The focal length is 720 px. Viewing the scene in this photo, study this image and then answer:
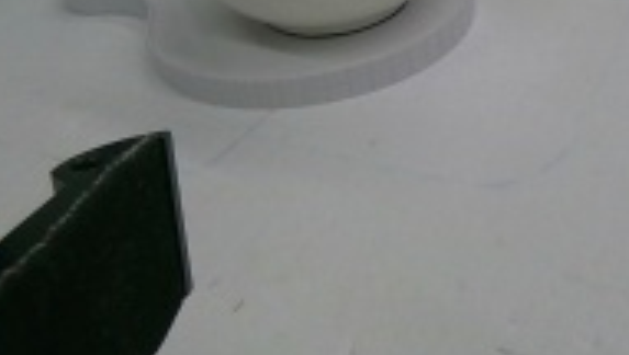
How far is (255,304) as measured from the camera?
23.4cm

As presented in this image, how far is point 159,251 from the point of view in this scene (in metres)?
0.09

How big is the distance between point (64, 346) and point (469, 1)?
30.7 cm

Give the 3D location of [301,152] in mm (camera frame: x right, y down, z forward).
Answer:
(-4, -10, 291)

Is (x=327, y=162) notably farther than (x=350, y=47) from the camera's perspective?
No

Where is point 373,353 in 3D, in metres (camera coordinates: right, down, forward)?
(0.018, 0.050, 0.209)

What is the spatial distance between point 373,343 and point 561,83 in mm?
148

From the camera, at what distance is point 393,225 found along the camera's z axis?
248 millimetres

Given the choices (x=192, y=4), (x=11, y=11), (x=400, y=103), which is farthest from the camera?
(x=11, y=11)

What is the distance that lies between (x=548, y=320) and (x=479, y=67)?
0.470 feet

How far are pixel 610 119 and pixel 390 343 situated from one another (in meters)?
0.13

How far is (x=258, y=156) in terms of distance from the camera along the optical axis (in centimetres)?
29.5

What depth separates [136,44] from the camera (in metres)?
0.40

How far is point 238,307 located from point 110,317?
0.515ft

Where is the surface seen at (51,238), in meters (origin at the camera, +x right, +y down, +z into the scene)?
(-0.024, 0.005, 0.071)

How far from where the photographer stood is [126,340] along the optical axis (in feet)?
0.27

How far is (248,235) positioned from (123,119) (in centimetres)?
11.0

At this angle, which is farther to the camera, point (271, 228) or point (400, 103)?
point (400, 103)

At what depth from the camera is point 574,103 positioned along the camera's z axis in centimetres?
27.9

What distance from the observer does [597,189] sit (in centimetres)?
23.9

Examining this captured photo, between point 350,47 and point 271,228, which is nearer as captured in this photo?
point 271,228

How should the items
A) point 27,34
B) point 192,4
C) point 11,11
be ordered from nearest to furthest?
point 192,4, point 27,34, point 11,11

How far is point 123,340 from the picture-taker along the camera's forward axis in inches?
3.23
